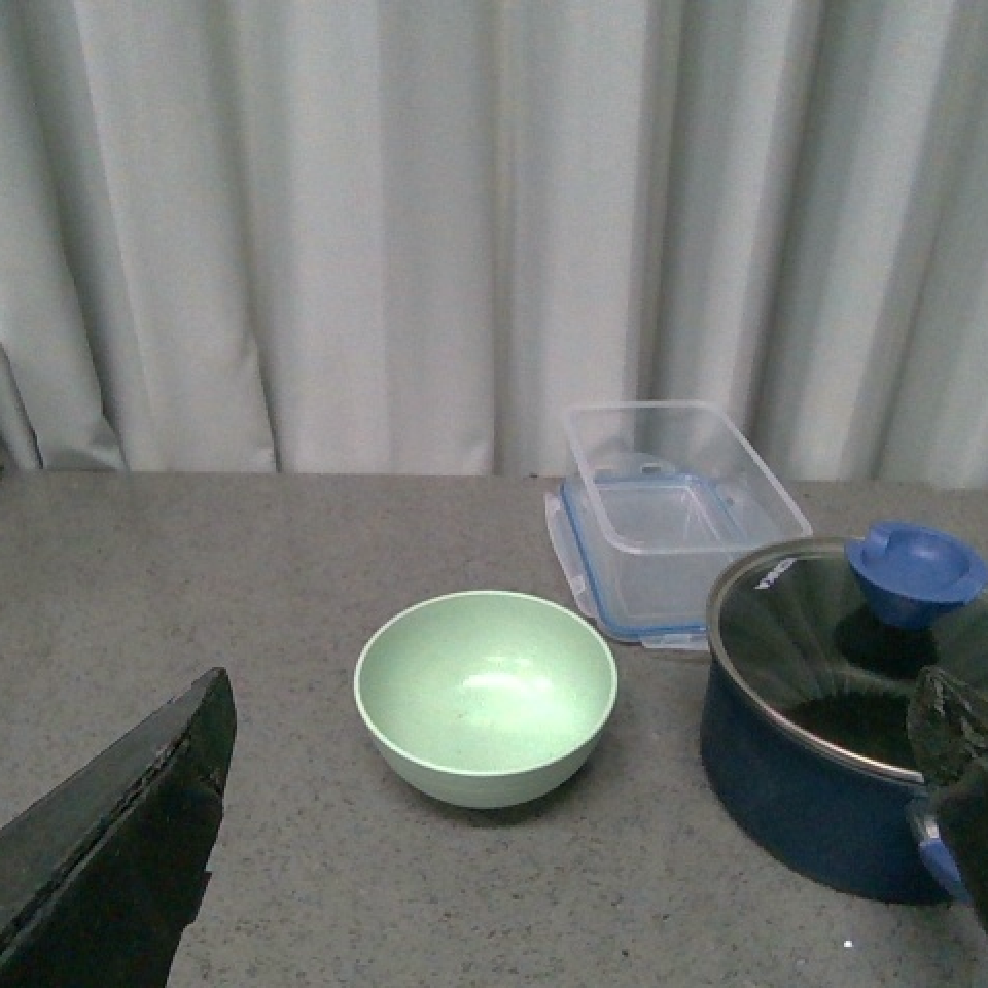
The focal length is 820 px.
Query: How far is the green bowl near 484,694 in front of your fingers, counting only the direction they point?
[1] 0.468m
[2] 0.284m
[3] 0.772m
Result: [2] 0.284m
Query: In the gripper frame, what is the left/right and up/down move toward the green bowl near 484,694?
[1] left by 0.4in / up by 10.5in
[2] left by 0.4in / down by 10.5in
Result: [2] left by 0.4in / down by 10.5in
